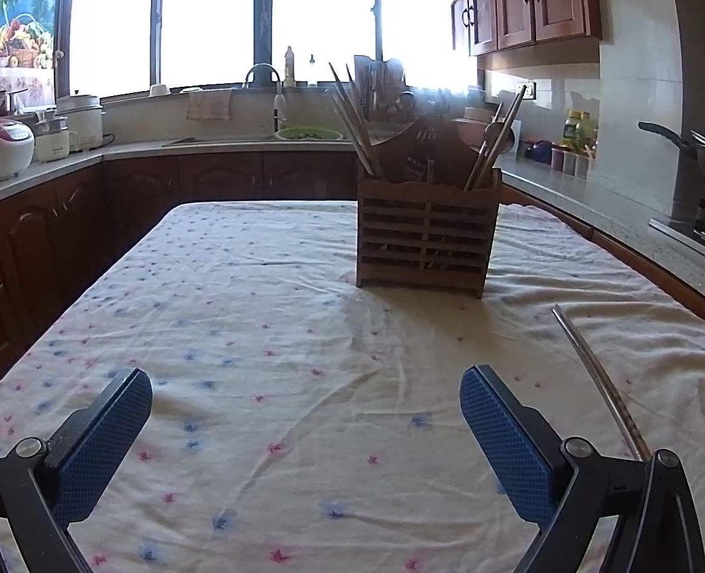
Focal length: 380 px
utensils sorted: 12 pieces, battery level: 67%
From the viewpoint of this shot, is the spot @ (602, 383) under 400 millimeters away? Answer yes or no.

Yes.

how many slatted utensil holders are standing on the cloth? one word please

one

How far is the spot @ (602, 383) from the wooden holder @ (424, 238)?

227 millimeters.

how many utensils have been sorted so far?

12 pieces

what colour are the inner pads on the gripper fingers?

blue

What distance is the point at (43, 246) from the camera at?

930 millimeters.

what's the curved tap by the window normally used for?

running water at the sink

